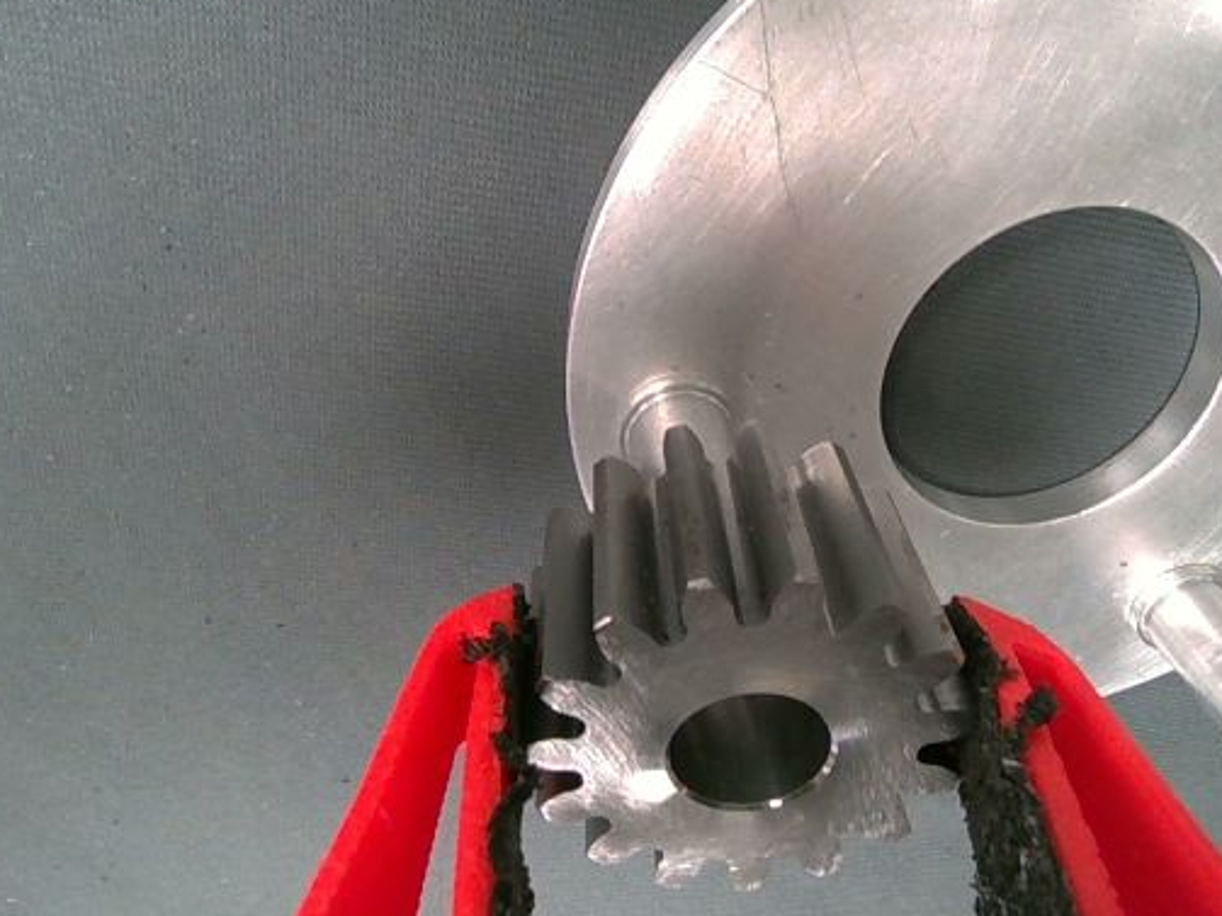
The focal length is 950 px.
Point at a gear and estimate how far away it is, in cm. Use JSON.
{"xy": [751, 659], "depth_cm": 8.1}
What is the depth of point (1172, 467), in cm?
14.5
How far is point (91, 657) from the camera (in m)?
0.15
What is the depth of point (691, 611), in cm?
7.8
